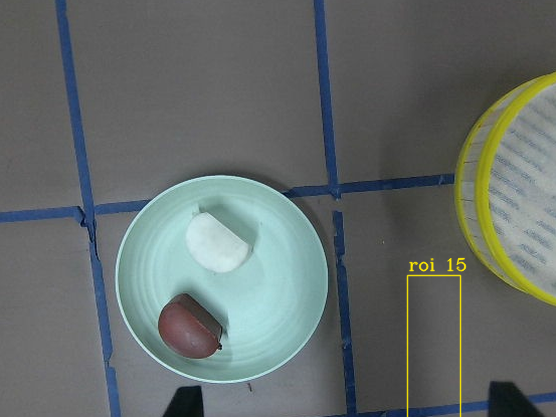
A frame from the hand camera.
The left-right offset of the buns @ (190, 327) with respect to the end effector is 121 millimetres left.
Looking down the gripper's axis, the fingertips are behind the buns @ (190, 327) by 269 millimetres.
